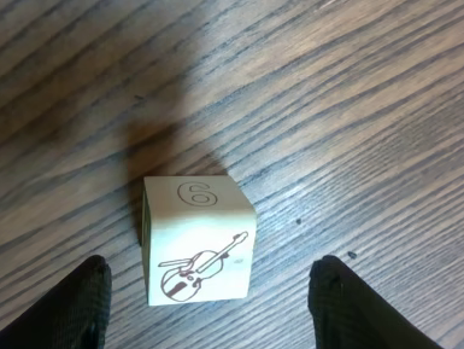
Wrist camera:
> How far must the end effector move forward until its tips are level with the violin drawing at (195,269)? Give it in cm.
1.4
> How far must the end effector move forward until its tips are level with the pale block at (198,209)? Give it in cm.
1.9
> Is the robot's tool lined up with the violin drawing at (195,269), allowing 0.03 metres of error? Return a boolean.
true
